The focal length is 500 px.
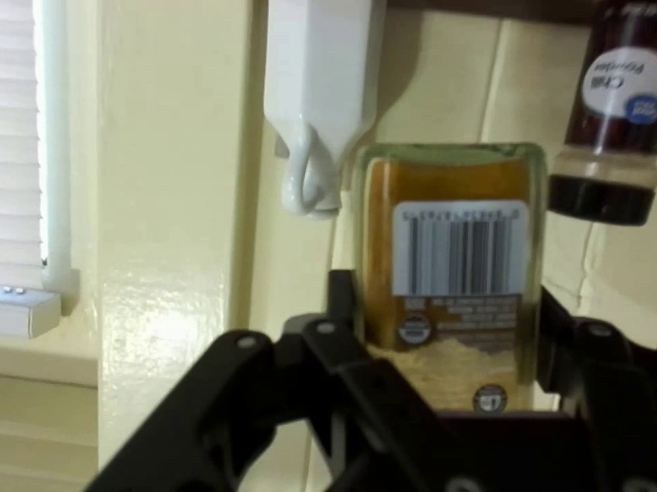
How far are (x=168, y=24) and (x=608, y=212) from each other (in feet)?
0.827

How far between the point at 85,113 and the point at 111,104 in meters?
0.129

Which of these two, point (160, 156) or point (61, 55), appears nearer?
point (160, 156)

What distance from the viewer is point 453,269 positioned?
12.8cm

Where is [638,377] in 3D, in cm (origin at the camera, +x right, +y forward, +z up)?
(6.0, 9.7, -2.6)

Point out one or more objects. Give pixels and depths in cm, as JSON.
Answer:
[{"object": "spice bottle", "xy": [449, 260], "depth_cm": 12.8}, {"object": "white cruet", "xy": [319, 82], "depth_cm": 24.6}, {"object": "chili powder jar", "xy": [627, 102], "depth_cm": 23.0}]

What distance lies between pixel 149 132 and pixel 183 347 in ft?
0.457

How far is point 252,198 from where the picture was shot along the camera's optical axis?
318 millimetres

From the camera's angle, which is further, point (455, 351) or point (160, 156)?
point (160, 156)

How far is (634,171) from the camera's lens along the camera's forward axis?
23.6cm

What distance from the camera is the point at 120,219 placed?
1.029ft

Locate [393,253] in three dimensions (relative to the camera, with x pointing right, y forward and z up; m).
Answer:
(0.017, 0.129, -0.002)

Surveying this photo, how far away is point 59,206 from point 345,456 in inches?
15.96

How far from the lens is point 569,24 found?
0.284 metres

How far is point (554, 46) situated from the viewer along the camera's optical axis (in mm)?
288

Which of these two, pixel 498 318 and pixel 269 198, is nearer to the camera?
pixel 498 318

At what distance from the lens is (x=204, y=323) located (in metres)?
0.329

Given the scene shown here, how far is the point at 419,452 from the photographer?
7.5 centimetres
